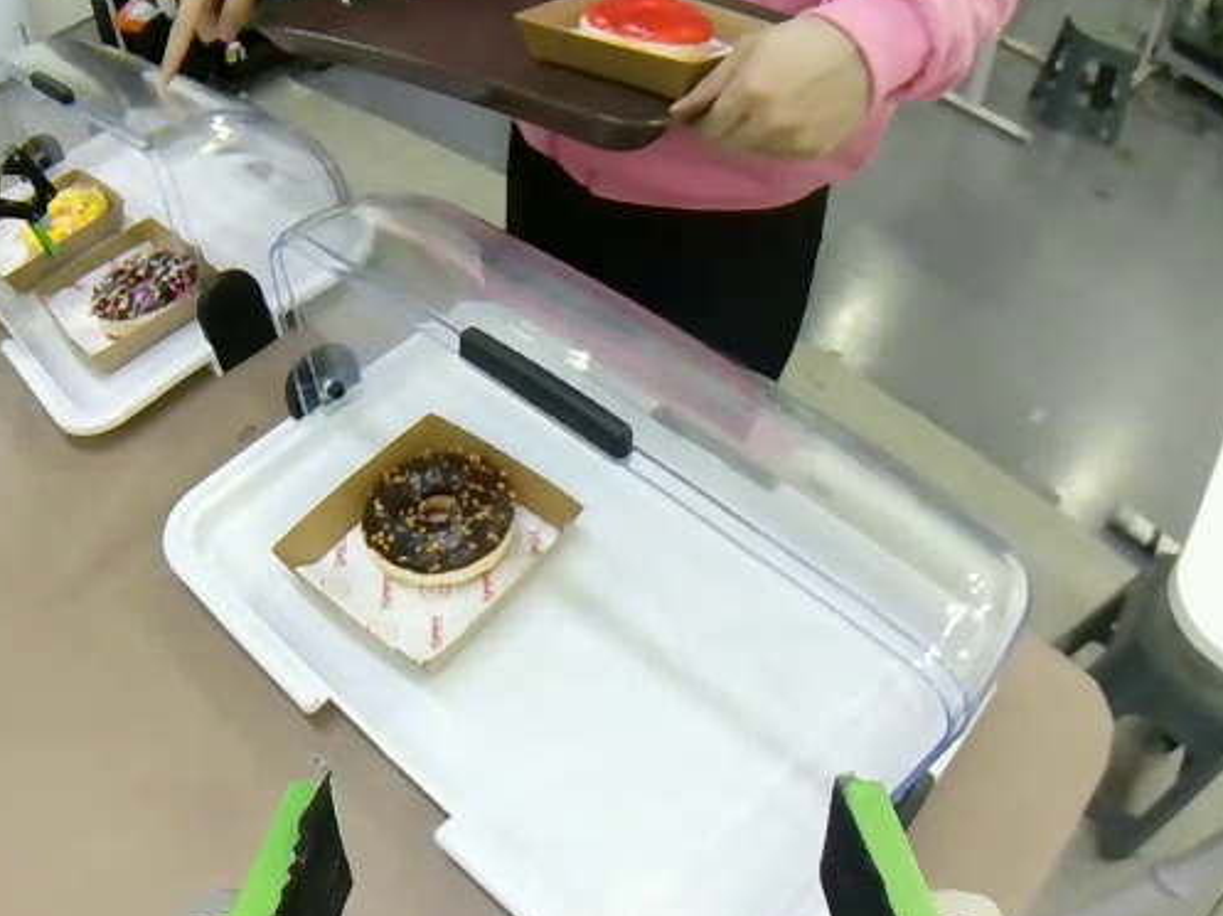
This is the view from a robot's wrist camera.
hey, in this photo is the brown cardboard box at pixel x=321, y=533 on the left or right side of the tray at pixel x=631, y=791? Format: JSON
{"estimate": "left"}
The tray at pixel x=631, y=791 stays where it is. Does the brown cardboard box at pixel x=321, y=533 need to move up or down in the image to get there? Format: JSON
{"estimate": "down"}
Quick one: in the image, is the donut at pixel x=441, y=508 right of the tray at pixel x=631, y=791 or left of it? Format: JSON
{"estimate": "left"}
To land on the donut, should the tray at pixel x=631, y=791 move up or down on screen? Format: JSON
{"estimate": "up"}
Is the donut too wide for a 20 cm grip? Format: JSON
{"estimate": false}
